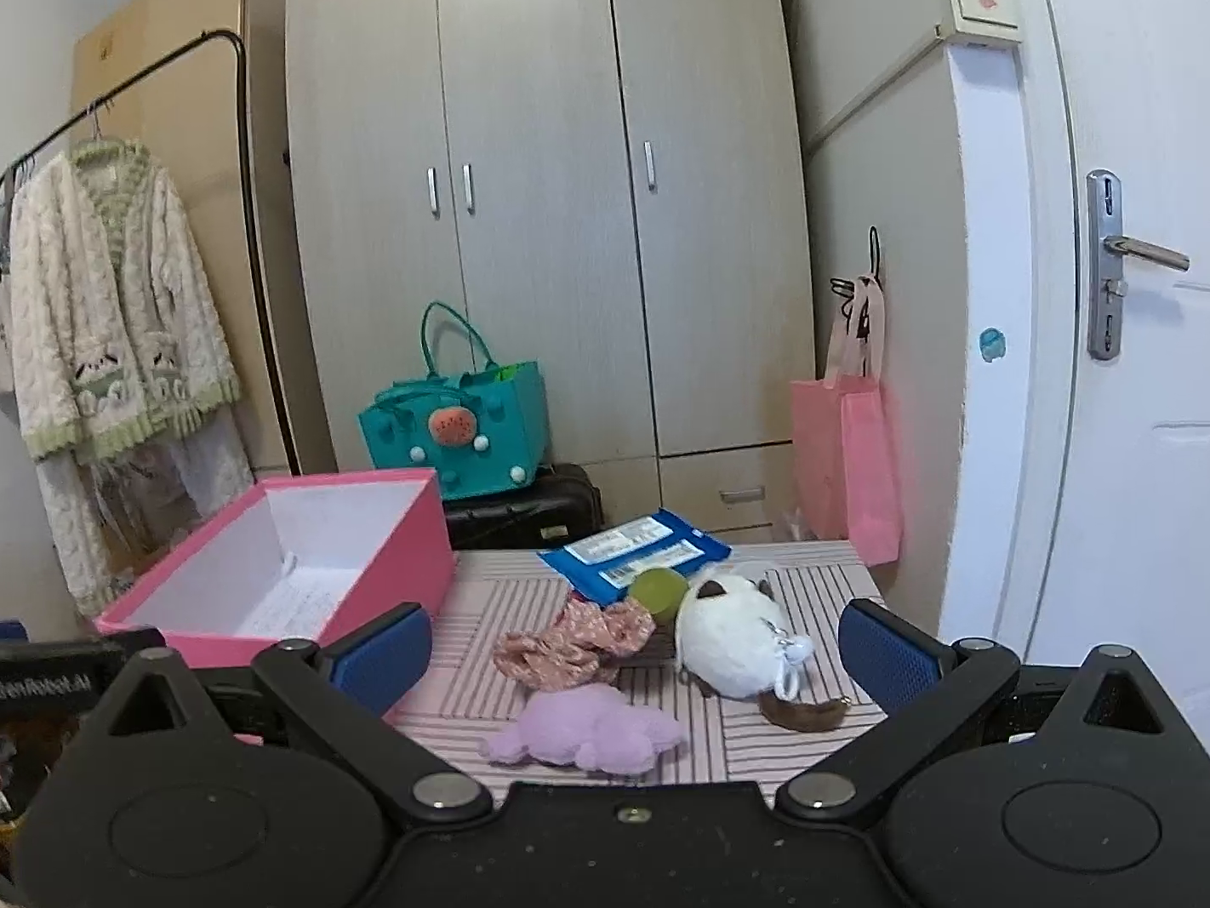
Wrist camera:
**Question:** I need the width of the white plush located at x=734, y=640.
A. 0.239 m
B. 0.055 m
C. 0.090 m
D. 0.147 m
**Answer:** C

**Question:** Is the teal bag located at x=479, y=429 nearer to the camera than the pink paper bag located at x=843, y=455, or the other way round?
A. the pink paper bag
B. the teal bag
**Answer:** A

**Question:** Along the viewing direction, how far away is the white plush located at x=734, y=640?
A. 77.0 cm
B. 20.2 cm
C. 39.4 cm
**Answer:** C

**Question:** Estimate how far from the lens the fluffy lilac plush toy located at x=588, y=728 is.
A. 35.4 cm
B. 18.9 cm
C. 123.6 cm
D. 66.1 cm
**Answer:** A

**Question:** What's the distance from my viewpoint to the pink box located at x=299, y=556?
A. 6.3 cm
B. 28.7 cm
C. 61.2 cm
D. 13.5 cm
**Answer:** C

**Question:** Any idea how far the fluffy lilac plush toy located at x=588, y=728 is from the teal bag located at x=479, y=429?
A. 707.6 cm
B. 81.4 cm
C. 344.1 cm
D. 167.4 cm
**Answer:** B

